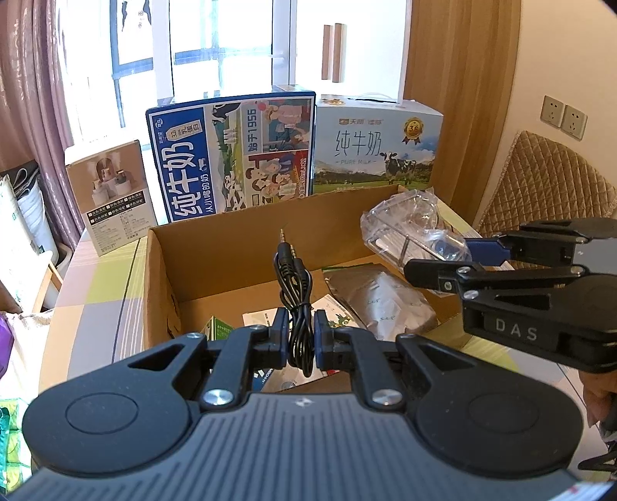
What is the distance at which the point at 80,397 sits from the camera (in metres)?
0.047

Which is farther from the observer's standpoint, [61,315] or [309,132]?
[309,132]

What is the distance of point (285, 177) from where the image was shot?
20.75 inches

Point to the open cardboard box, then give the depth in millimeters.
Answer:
(247, 246), 352 millimeters

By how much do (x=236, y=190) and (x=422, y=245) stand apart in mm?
396

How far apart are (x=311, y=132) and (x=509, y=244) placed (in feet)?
1.328

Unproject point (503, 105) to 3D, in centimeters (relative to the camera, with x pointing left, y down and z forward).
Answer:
(-68.0, -47.8, 72.0)

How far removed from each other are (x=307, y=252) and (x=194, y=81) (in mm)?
2851

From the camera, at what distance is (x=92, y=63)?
1614mm

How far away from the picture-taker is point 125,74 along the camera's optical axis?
206.1 centimetres

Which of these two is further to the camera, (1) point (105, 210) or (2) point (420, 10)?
(2) point (420, 10)

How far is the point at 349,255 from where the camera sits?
0.436m

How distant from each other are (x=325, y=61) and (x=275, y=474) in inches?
42.90

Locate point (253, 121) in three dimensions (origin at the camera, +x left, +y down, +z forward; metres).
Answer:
(0.082, -0.203, 0.436)

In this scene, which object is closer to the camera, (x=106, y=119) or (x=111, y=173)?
(x=111, y=173)

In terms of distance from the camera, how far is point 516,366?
291 mm

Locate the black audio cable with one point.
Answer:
(299, 304)

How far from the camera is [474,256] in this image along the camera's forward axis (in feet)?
0.561

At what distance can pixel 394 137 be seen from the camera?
51.6cm
